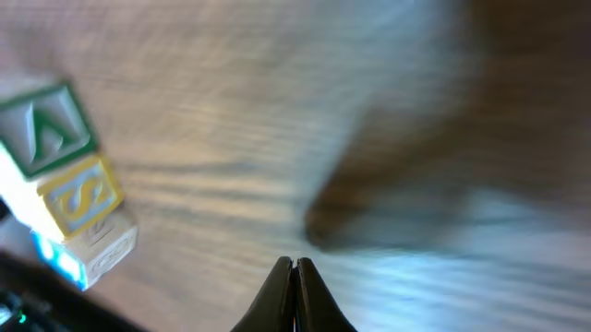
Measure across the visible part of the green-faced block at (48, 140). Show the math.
Physical size ≈ 2.8 cm
Endpoints: (28, 94), (59, 166)
Size in the image = sqrt((59 - 28)^2 + (166 - 94)^2) = 78 px
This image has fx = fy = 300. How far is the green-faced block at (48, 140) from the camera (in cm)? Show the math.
Distance from the camera = focal length * physical size / size in the image = 300 * 2.8 / 78 = 10.8 cm
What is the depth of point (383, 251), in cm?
8.9
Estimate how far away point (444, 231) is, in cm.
7.6
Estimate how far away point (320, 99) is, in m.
0.072
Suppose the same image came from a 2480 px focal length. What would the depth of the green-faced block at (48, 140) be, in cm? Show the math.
Distance from the camera = focal length * physical size / size in the image = 2480 * 2.8 / 78 = 89.0 cm
